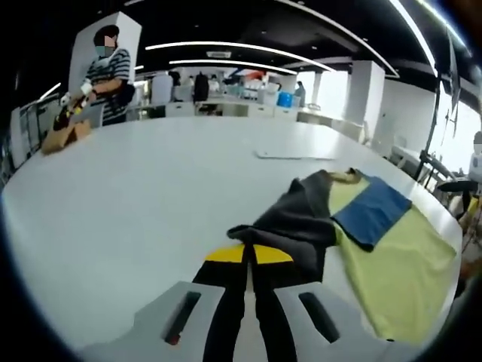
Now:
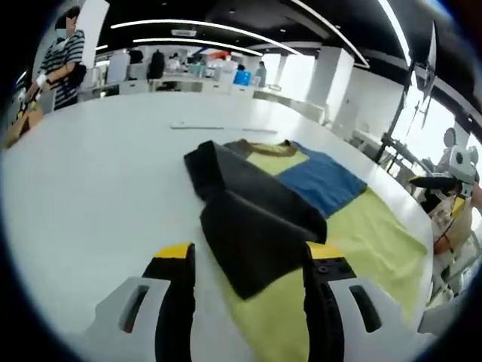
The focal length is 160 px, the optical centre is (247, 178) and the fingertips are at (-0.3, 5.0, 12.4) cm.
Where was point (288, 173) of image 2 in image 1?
[359, 197]
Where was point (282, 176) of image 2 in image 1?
[355, 200]
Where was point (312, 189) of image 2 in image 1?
[377, 208]
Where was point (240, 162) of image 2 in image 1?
[326, 191]
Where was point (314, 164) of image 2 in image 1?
[374, 187]
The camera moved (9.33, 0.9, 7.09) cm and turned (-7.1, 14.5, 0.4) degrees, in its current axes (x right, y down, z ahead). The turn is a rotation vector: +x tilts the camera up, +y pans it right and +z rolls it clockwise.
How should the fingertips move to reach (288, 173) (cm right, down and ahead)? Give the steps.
Match in image 1: (359, 197)
Lens distortion: too large to triangulate
Depth by eye ≈ 25.2 cm
Right of the camera ≈ 6.6 cm
Down from the camera ≈ -0.7 cm
From the fingertips = (right, down, depth) - fingertips = (6.6, -0.7, 25.2) - (-0.3, 5.0, 12.4) = (6.9, -5.7, 12.8) cm
If I closed now, would that point be between the fingertips? no
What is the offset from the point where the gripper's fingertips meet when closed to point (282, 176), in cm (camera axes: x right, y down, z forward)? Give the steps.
Match in image 1: (355, 200)
Lens distortion: too large to triangulate
Depth by eye ≈ 24.3 cm
Right of the camera = (x - centre x) · depth / focal length = (282 - 247) · 24.3 / 160 = 5.3 cm
Down from the camera = (y - centre y) · depth / focal length = (176 - 178) · 24.3 / 160 = -0.3 cm
From the fingertips = (right, down, depth) - fingertips = (5.3, -0.3, 24.3) - (-0.3, 5.0, 12.4) = (5.6, -5.3, 11.9) cm
If I closed now, would that point be between the fingertips? no
